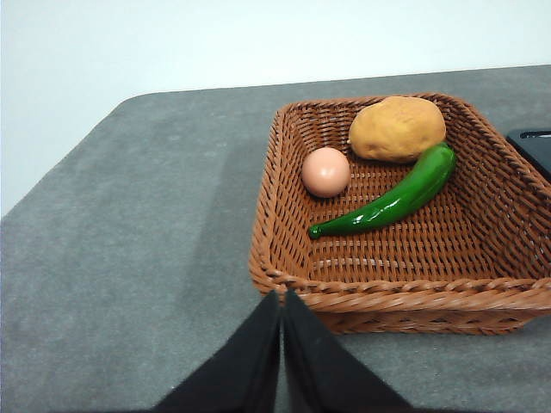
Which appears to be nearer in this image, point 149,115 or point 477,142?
point 477,142

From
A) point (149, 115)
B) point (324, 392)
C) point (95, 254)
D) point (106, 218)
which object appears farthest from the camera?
point (149, 115)

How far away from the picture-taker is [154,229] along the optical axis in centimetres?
35.9

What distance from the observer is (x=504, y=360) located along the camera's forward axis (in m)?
0.227

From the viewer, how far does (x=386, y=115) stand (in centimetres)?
36.7

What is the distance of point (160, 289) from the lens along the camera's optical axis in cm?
29.4

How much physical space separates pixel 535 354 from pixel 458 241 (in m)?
0.096

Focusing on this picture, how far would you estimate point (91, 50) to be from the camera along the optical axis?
0.668 m

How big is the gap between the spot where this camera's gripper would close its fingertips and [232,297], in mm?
167

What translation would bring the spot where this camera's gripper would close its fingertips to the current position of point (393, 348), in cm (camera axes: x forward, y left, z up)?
(11.5, -6.7, -5.6)

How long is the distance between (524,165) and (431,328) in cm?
14.1

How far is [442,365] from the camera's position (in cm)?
22.7

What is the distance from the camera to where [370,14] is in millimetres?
639

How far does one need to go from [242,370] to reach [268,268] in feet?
0.434

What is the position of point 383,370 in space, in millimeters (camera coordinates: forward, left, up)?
(227, -59, -95)

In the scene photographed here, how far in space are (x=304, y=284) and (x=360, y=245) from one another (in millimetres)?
117

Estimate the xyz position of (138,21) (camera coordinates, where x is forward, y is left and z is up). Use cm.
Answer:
(64.5, 23.6, 30.4)

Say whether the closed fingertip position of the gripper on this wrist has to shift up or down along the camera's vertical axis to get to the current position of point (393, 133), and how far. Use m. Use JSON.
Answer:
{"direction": "up", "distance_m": 0.098}

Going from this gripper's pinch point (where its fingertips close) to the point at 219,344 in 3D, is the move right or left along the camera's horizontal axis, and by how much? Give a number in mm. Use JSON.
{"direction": "left", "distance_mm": 40}

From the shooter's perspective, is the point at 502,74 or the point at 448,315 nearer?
the point at 448,315

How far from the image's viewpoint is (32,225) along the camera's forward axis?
378mm

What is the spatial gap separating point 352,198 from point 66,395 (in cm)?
25.9

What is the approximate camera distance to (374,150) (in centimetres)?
37.9

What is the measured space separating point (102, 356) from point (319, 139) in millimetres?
300

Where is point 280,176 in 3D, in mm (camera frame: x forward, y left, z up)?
(305, 1, 24)

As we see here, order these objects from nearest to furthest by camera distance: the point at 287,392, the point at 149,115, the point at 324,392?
the point at 324,392 < the point at 287,392 < the point at 149,115

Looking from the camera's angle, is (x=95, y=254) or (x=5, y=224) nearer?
(x=95, y=254)
